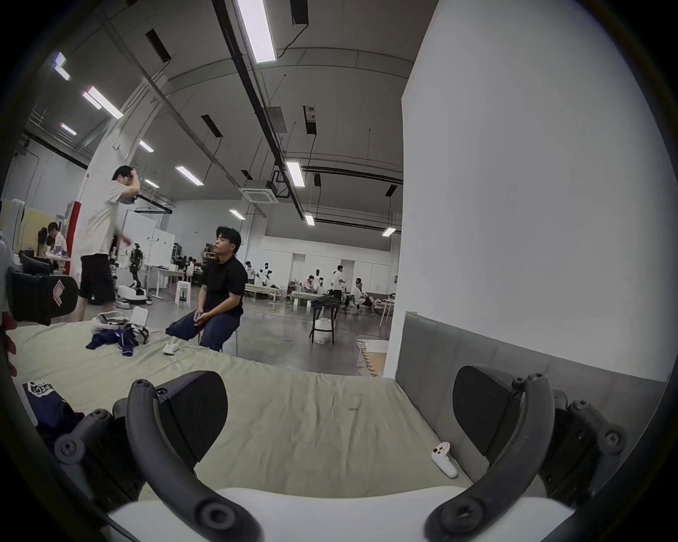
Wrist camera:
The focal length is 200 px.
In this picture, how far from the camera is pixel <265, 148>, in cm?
Its depth is about 574.3 centimeters.
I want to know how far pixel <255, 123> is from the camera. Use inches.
178.6 inches, roughly.
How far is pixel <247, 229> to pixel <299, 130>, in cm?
Looks like 487.7 centimeters.
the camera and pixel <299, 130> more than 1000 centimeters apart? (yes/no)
No
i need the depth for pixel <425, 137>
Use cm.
Its depth is about 109.0 centimeters.
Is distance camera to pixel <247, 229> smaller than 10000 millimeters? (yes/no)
Yes
